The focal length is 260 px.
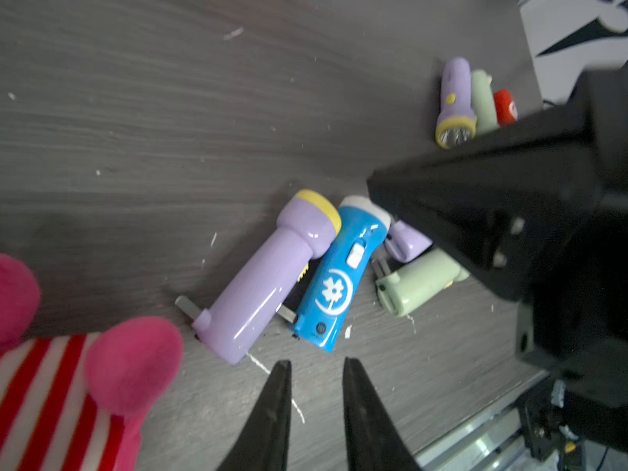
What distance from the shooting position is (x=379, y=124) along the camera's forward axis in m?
0.301

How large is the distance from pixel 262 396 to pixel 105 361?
0.081m

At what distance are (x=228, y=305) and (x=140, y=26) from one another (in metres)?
0.203

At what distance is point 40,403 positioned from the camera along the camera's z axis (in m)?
0.100

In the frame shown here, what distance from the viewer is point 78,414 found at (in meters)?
0.104

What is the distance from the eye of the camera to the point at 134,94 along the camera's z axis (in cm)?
18.3

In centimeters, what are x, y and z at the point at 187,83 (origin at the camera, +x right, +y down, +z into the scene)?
(-9.9, -11.2, 20.2)

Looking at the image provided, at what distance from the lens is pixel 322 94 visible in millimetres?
267

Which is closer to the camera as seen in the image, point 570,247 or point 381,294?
point 570,247

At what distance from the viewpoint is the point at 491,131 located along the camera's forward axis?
3.84 inches

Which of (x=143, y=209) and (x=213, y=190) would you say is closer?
(x=143, y=209)

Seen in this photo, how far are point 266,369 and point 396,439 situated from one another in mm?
155

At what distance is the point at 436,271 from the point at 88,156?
285mm

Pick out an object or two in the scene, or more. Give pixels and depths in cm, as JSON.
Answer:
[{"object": "red-striped plush", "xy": [32, 367], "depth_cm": 10.5}]

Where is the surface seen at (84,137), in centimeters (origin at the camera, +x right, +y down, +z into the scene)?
(-14.6, -5.8, 16.5)

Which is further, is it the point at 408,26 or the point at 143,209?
the point at 408,26

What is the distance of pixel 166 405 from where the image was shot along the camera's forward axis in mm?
167

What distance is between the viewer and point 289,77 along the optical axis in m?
0.250
